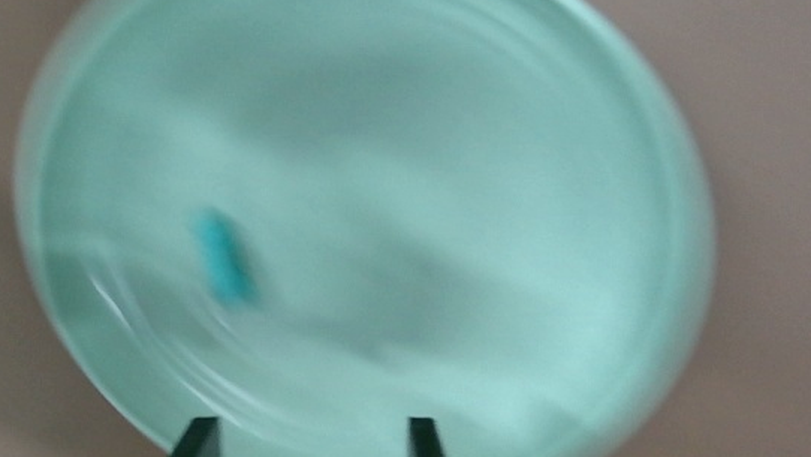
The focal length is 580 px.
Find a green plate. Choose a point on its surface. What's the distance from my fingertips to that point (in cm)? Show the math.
Where the fingertips would meet: at (312, 446), depth ≈ 16.4 cm
Green plate: at (452, 176), depth ≈ 18.0 cm
Ahead = object depth − fingertip depth = 18.0 − 16.4 = 1.6 cm
Right of the fingertips ≈ 4.3 cm
Down from the fingertips ≈ -7.8 cm
Total distance = √(ahead² + right² + down²) = √(1.6² + 4.3² + (-7.8)²) = 9.0 cm
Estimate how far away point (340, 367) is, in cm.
21.6
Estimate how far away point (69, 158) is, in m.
0.175
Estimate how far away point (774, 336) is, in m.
0.196
